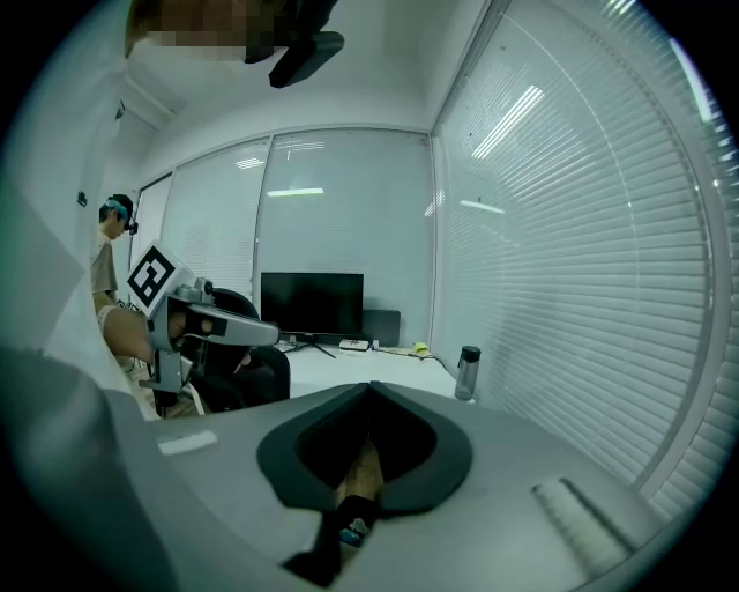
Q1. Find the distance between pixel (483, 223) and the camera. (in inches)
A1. 25.5 in.

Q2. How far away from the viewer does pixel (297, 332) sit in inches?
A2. 38.8 in.

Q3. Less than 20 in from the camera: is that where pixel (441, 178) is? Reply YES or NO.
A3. NO.

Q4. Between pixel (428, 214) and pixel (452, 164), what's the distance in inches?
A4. 14.0 in.

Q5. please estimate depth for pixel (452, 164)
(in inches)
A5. 33.6 in.

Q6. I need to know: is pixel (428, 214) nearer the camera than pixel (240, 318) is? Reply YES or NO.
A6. NO.

